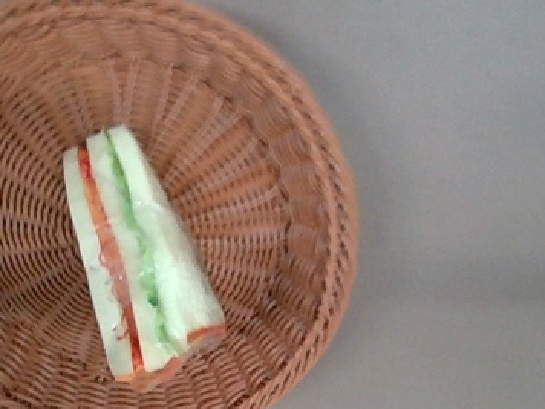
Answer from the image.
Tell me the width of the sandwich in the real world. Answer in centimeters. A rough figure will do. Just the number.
6
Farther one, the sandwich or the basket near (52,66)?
basket
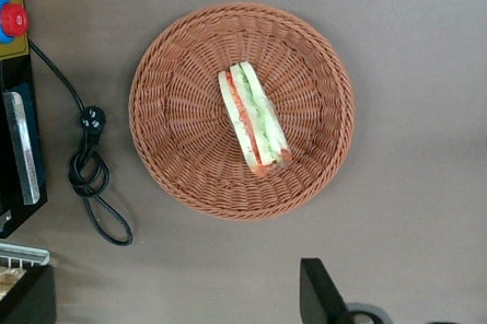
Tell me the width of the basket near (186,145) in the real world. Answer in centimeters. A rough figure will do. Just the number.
29
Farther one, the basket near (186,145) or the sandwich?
basket
